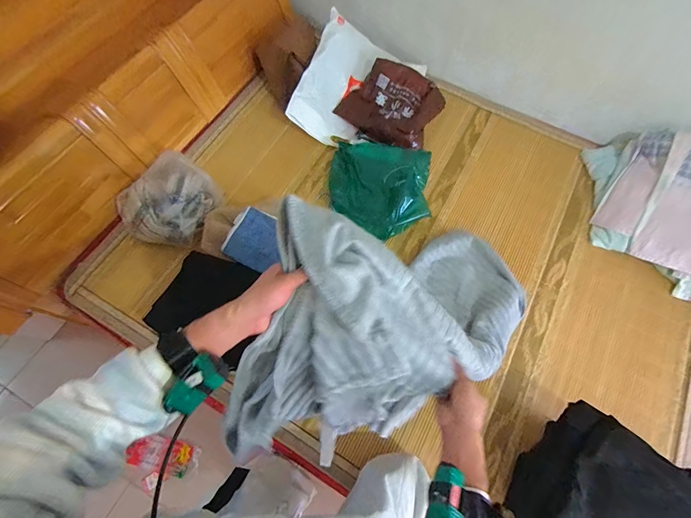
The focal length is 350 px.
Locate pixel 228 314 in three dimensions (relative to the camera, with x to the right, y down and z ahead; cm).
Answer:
(-14.8, 7.1, 43.7)

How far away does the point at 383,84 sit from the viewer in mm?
1296

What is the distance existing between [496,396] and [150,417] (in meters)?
0.889

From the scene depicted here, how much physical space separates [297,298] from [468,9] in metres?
1.328

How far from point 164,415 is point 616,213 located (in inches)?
56.08

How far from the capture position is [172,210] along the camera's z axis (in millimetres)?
1050

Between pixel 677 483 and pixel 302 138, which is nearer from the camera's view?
pixel 677 483

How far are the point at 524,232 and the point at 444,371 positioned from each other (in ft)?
2.749

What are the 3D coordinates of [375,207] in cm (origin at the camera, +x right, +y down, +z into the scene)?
(9.6, -16.3, 110.7)

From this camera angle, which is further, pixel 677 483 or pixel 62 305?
pixel 62 305

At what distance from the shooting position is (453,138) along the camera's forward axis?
1338 millimetres

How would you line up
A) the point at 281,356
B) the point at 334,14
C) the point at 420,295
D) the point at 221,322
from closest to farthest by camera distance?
the point at 221,322, the point at 281,356, the point at 420,295, the point at 334,14

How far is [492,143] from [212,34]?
3.562ft

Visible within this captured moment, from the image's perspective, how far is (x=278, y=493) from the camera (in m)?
0.658

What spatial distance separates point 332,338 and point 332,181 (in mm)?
820

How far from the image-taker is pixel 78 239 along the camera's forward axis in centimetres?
106.3

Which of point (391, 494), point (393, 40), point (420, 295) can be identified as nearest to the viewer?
point (420, 295)

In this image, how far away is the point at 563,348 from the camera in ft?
3.362

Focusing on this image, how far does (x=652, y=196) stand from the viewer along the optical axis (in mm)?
1100

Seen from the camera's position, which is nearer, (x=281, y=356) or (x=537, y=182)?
(x=281, y=356)

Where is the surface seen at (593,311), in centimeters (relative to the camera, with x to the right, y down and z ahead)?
(76.3, 16.1, 106.8)

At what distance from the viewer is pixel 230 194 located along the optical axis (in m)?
1.218

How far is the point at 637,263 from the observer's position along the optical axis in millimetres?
1148
